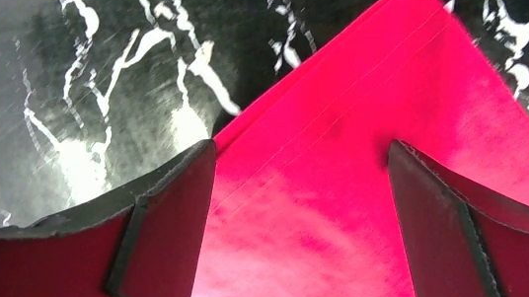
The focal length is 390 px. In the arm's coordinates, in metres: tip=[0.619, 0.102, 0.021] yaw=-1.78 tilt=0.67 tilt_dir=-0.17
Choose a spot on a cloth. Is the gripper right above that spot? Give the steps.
Cloth: pixel (304, 254)
Going straight down, the gripper lands at: (300, 147)
Gap right in the picture ≈ 0.001 m
Gap up in the picture ≈ -0.050 m
Picture right, in the arm's axes = (cos(yaw), sin(yaw)) = (cos(-1.78), sin(-1.78)) = (-0.208, -0.978)
Picture up, in the arm's axes = (-sin(yaw), cos(yaw)) = (0.978, -0.208)
Move = gap right × picture right + gap up × picture up = 0.001 × (-0.208, -0.978) + (-0.050) × (0.978, -0.208) = (-0.049, 0.009) m
New position = tip + move = (0.619, 0.102) + (-0.049, 0.009) = (0.570, 0.111) m
Distance to move = √((-0.049)² + 0.009²) = 0.050 m
Lined up (within 0.02 m)? 0.050 ≥ 0.02, so no
